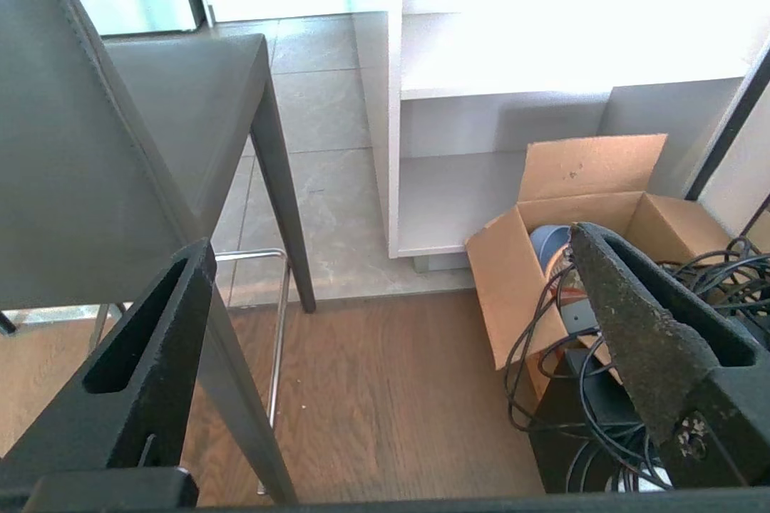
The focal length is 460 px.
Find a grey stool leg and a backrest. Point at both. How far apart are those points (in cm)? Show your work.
Grey stool leg: pixel (224, 375), depth ≈ 40.1 cm
Backrest: pixel (50, 219), depth ≈ 26.7 cm
Gap in the image plane ≈ 13.8 cm
Depth gap = 40.1 - 26.7 = 13.4 cm
Distance = √(gap in the image plane² + depth gap²) = √(13.8² + 13.4²) = 19.2 cm
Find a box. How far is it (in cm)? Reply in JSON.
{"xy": [585, 179], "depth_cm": 80.7}
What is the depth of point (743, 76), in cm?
69.0
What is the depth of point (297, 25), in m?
2.156
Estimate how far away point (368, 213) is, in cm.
120.2
